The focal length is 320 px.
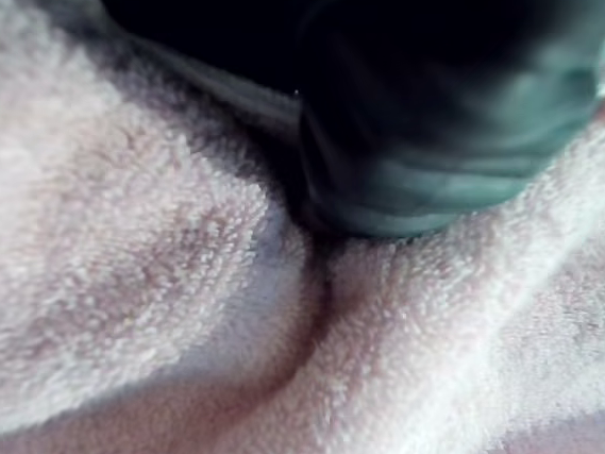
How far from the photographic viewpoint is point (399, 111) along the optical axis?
0.062 metres

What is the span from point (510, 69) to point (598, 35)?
0.015 meters

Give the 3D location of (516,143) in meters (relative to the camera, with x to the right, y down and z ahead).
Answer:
(0.047, -0.019, 0.069)

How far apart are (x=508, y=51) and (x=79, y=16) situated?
11.7 centimetres

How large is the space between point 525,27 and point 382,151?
3.2 centimetres

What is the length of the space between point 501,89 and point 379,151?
2.6cm

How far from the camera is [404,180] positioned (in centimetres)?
7.9

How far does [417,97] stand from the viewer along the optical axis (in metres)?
0.060

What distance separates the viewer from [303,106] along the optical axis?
0.078m

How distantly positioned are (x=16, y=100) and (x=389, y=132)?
0.102 metres

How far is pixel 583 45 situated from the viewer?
0.179 feet

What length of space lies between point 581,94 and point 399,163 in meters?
0.037

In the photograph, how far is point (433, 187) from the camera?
0.261 feet

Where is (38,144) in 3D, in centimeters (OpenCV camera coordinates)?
(-7.4, -2.3, 9.5)

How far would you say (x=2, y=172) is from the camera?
9.3 cm

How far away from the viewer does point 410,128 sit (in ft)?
0.208

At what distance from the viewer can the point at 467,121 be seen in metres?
0.063

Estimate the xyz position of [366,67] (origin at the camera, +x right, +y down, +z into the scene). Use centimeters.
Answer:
(1.3, -3.2, 6.5)
